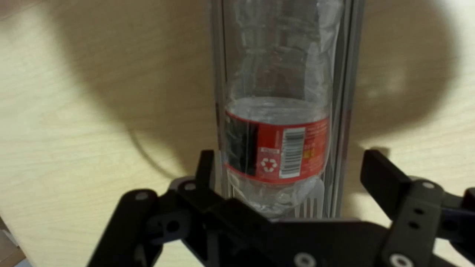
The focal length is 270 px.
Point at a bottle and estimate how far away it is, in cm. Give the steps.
Location: (277, 119)
Edges: (225, 106), (330, 109)
Size in the image = sqrt((330 - 225)^2 + (109 - 106)^2) = 105 px
Actual size ≈ 6.0 cm
Distance = focal length * actual size / size in the image = 270 * 6.0 / 105 = 15.4 cm
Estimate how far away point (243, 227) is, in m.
0.085
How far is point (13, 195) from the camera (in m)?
0.339
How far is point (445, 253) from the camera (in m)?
0.223
